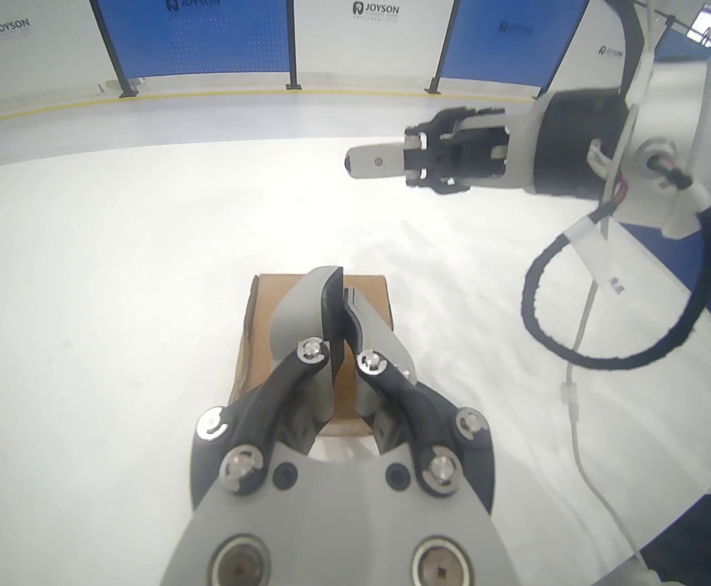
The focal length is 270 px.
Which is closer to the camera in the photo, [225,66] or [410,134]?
[410,134]

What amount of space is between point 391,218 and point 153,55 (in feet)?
10.134

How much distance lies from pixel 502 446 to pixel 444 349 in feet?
0.272

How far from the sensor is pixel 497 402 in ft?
0.684

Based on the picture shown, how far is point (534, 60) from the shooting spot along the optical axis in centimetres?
264.2

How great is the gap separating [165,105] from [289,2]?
132.9 cm

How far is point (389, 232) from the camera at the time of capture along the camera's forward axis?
0.327m

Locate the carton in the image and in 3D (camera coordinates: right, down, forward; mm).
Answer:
(272,294), at (-43, 1, 158)

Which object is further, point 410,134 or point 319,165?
point 319,165

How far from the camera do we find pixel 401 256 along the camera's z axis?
303 mm

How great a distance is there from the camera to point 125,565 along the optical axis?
0.133 m

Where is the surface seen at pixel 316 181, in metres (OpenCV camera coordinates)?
(-0.042, -0.163, 0.385)

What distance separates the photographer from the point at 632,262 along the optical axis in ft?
1.100

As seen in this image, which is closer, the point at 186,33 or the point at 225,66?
the point at 186,33

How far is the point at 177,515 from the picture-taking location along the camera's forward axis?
0.151m

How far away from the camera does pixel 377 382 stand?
0.083 metres

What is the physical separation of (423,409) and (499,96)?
4064 millimetres

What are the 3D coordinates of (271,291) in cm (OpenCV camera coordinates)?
(-4.4, -0.1, 16.0)
